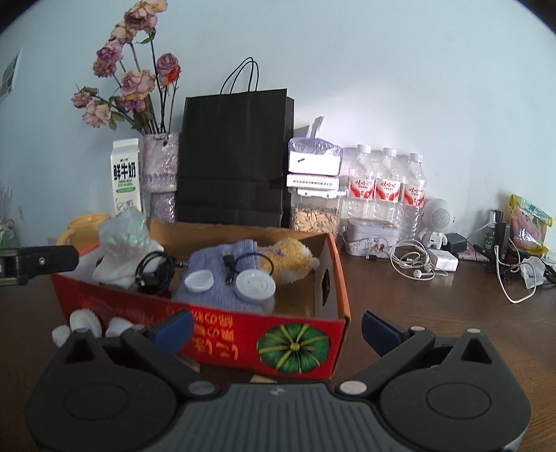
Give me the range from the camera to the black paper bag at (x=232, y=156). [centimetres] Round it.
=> 53 centimetres.
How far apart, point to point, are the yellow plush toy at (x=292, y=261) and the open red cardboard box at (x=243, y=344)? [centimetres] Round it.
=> 14 centimetres.
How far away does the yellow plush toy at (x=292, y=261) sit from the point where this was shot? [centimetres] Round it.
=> 32 centimetres.
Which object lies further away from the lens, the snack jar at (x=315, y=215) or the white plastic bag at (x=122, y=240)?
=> The snack jar.
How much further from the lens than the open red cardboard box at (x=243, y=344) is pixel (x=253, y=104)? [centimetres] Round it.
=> 28 centimetres.
